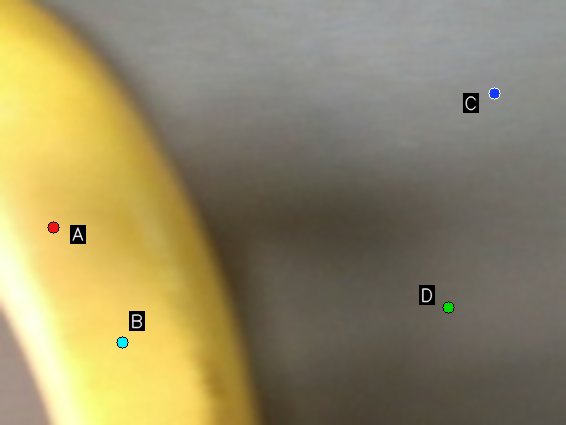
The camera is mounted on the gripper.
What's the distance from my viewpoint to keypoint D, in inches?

6.7 inches or so.

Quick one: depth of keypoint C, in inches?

It's roughly 6.5 inches from the lens.

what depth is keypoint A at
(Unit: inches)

Depth: 5.6 inches.

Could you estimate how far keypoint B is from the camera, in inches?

Estimated at 5.6 inches.

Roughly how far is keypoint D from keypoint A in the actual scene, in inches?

Roughly 3.1 inches.

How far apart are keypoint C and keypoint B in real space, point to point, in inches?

It's about 3.3 inches.

